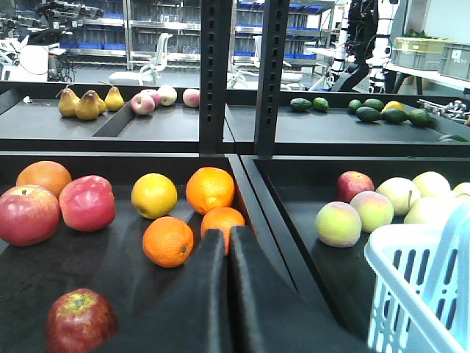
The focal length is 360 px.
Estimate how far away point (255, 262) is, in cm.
9.2
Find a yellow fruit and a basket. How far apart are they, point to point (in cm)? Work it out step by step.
Yellow fruit: pixel (154, 198), depth ≈ 63.9 cm
Basket: pixel (420, 312), depth ≈ 28.4 cm
Gap in the image plane ≈ 28.2 cm
Depth gap = 63.9 − 28.4 = 35.5 cm
Straight-line distance = √(gap in the image plane² + depth gap²) = √(28.2² + 35.5²) = 45.3 cm
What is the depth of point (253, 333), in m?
0.063
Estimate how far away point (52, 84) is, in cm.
148.0
